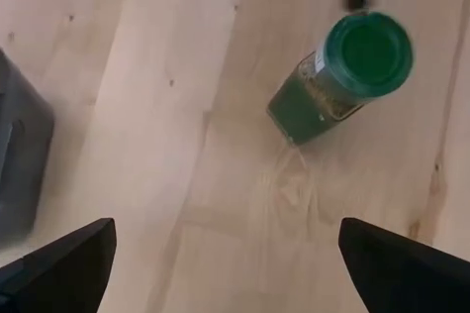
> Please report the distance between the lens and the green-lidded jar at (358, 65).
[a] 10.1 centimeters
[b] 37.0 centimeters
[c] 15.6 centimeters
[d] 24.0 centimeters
c
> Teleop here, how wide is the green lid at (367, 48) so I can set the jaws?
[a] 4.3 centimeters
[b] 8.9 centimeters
a
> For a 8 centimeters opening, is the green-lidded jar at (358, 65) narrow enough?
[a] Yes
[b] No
a
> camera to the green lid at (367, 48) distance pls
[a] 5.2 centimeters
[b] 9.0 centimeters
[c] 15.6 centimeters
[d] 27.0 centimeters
c
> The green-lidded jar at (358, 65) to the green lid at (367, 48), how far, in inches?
0.4 inches
